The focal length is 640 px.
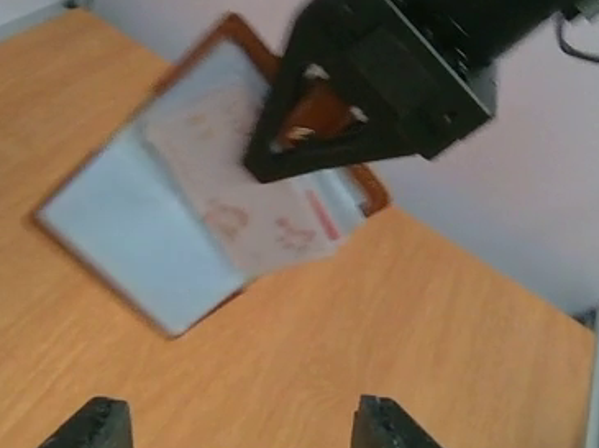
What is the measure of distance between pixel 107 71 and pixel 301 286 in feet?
1.081

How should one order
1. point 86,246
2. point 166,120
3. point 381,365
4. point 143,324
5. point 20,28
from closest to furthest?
point 166,120 → point 86,246 → point 143,324 → point 381,365 → point 20,28

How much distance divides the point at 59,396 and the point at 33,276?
0.342 ft

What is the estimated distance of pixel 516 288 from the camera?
2.330 feet

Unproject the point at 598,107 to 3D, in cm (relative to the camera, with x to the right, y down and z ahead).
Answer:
(28.1, -11.1, 63.1)

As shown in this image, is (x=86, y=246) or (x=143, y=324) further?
(x=143, y=324)

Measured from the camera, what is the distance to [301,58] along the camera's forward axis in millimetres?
229

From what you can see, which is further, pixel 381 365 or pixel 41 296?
pixel 381 365

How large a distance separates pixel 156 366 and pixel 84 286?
89 mm

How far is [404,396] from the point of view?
0.554 m

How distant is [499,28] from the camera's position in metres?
0.208

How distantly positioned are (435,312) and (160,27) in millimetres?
464

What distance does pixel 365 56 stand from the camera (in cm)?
20.9

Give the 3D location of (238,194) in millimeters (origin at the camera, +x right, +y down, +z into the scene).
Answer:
(-28, -13, 288)

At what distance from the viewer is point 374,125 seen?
0.231 metres

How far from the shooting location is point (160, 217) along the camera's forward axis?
30.1 cm

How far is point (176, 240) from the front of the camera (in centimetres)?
30.6

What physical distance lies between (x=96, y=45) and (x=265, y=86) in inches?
20.90

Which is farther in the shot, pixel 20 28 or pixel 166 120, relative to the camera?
pixel 20 28

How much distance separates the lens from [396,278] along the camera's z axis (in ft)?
2.126

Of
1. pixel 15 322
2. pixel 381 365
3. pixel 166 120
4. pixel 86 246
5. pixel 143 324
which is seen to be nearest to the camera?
pixel 166 120

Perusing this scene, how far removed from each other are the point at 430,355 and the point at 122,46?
19.05 inches

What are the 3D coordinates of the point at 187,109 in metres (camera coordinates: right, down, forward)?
(-0.048, -0.050, 0.273)
